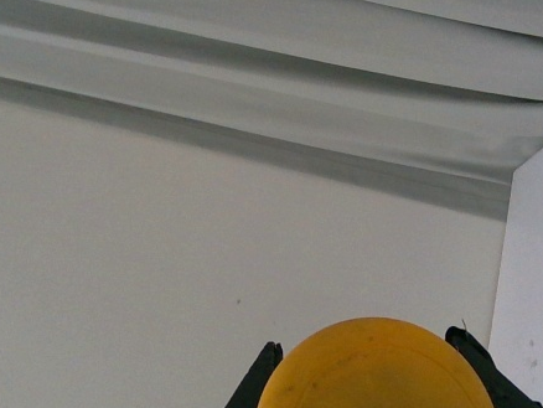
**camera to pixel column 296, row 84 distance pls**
660 mm.

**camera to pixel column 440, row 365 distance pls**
70 mm.

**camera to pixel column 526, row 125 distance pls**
675 mm.

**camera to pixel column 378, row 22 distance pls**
518 mm.

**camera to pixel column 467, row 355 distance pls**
84 mm.

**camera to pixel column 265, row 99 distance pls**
749 mm.

